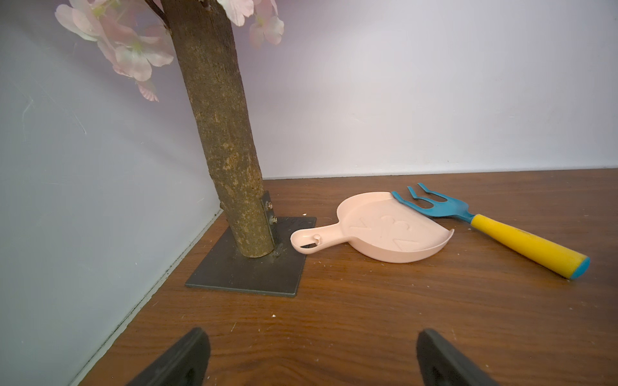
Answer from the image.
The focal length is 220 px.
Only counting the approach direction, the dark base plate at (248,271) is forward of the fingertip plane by 156 millimeters.
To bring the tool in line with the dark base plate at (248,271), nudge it left.
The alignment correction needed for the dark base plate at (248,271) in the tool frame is 80 millimeters to the left and 106 millimeters down.
